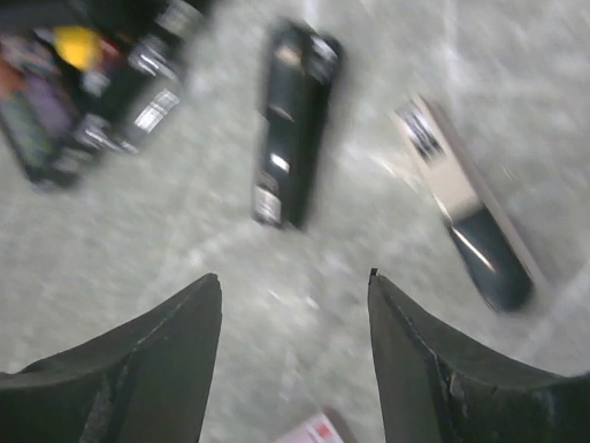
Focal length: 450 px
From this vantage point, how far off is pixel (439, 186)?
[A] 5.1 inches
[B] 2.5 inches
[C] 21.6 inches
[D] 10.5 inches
D
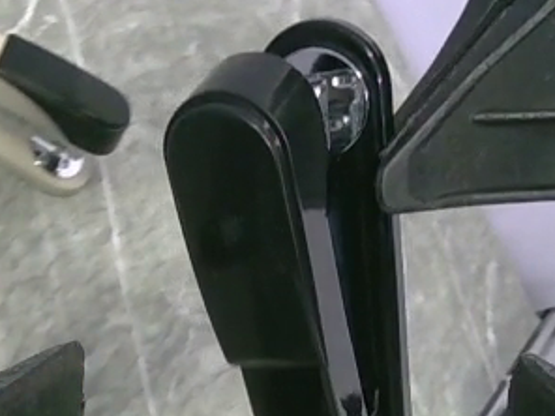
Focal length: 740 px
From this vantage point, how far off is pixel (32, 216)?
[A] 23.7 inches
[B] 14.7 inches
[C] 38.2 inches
B
